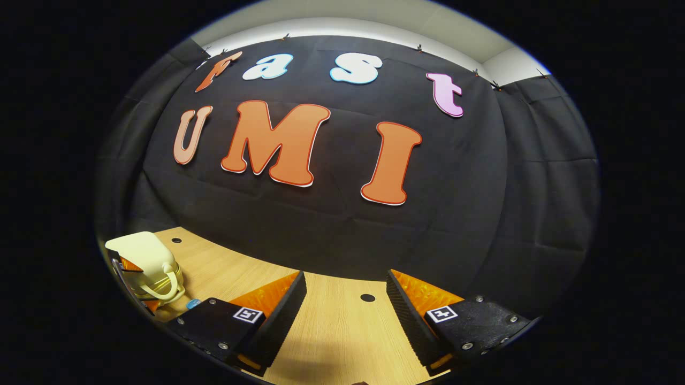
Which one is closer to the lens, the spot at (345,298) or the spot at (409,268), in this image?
The spot at (345,298), it seems.
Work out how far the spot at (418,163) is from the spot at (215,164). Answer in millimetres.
Approximately 719 millimeters.
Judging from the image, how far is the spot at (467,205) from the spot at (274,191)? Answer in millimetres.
Estimated: 704 millimeters.
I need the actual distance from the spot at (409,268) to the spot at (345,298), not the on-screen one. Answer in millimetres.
roughly 280 millimeters
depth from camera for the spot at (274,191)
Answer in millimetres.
I'd estimate 521 millimeters.
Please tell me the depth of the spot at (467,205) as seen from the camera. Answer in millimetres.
It's roughly 557 millimeters from the lens.
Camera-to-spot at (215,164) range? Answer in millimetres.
Close to 494 millimeters.
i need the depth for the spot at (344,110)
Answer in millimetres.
502 millimeters or so.
